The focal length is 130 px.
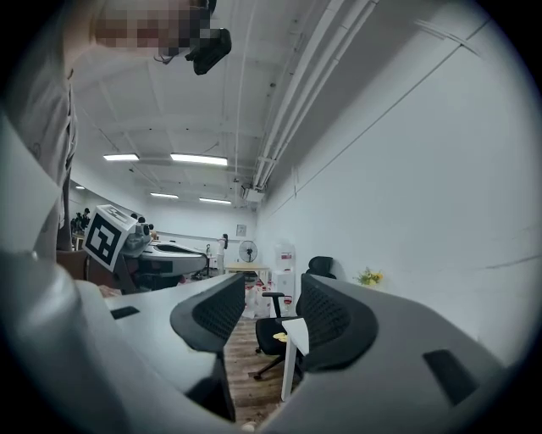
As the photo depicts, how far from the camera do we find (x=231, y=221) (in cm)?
638.9

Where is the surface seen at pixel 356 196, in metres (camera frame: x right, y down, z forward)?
(0.695, -0.145, 0.951)

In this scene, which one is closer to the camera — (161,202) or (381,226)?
(381,226)

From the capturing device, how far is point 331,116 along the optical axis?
1.251 m

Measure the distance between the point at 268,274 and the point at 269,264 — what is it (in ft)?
0.927

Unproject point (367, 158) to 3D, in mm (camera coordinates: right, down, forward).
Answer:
(749, -429, 824)

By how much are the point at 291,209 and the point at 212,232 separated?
5065 mm

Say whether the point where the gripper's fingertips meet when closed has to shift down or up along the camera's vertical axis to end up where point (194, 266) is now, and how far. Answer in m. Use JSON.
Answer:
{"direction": "down", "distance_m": 0.029}

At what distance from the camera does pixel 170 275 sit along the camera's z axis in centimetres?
14.9

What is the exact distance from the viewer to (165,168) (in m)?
3.694

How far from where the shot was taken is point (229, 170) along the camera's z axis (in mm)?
3748

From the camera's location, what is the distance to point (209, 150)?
312.5 centimetres

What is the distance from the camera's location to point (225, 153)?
3.287 metres

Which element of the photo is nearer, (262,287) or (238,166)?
(262,287)

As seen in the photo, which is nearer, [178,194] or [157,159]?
[157,159]

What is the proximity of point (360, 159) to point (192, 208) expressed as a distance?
7.015m

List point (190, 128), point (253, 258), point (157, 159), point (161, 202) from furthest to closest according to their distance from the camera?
point (161, 202) → point (253, 258) → point (157, 159) → point (190, 128)

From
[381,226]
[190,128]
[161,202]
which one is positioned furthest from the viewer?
[161,202]

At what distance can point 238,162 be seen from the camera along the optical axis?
3.577 meters

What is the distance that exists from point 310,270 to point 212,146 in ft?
11.631

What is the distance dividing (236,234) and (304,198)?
16.892ft

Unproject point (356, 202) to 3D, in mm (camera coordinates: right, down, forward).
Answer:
(693, -94, 938)

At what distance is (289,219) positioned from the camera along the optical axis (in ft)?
7.873

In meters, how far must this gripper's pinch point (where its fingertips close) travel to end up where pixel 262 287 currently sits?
2.485

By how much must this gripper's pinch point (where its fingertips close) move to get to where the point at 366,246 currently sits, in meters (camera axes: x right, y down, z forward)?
(0.701, 0.187, 0.703)

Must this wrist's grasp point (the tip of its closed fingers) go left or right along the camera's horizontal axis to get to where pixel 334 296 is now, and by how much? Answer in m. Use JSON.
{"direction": "right", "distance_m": 0.040}

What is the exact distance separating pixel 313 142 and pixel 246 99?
61.74 inches
